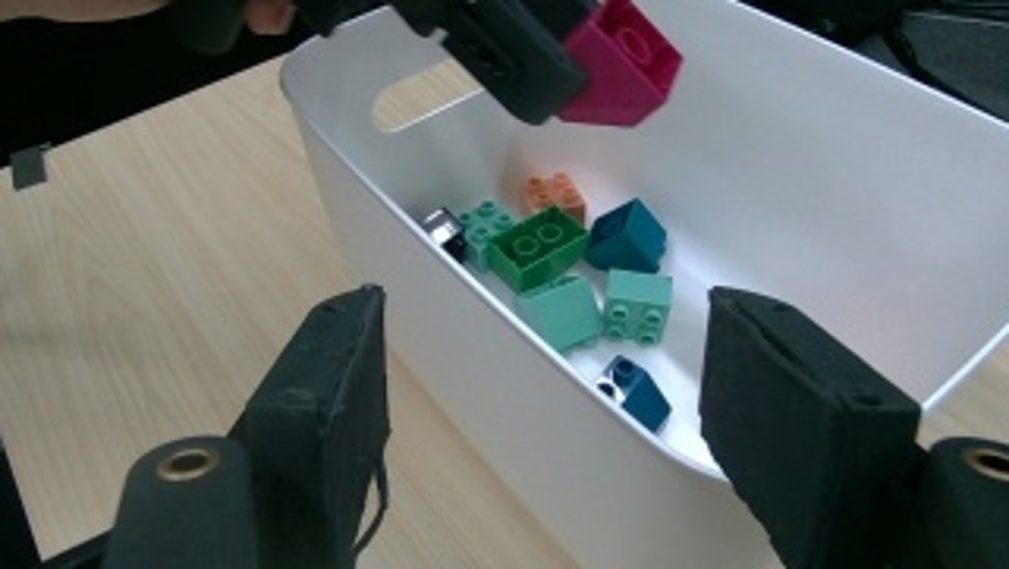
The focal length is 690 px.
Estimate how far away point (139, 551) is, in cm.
5.5
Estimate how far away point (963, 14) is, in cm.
173.0
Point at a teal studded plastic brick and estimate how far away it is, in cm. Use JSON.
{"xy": [636, 309], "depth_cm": 33.6}
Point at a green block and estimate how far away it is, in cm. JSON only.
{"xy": [539, 246], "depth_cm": 37.5}
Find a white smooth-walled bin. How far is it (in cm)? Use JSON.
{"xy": [847, 196], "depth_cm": 28.9}
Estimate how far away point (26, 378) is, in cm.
36.3
